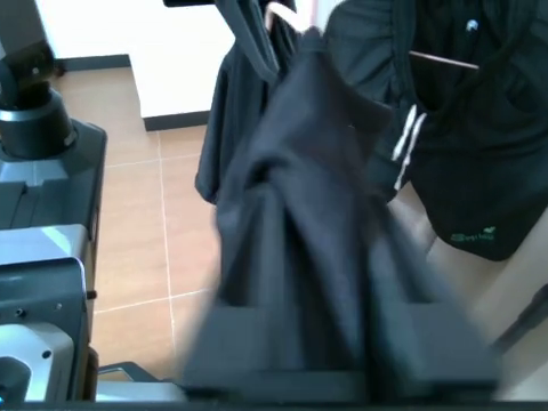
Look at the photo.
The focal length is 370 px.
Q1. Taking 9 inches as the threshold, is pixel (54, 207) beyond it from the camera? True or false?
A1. true

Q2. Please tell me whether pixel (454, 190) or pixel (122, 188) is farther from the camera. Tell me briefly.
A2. Pixel (122, 188) is further.

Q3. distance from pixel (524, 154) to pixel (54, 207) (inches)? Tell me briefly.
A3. Looks like 28.6 inches.

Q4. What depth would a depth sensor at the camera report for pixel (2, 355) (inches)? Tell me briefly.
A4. Depth: 13.7 inches.

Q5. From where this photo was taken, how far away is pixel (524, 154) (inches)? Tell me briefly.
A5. About 24.2 inches from the camera.

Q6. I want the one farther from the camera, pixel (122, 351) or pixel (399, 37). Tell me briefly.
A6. It's pixel (122, 351).

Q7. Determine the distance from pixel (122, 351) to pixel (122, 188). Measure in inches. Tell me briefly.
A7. 30.2 inches or so.

